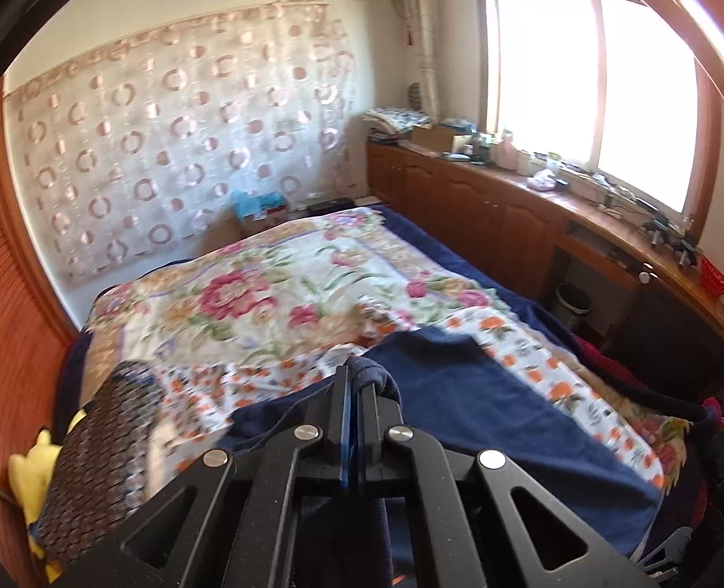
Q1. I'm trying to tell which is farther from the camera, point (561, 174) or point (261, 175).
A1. point (261, 175)

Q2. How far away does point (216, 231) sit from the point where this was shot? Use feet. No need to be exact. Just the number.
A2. 6

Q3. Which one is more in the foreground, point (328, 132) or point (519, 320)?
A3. point (519, 320)

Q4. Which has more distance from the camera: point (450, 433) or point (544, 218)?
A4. point (544, 218)

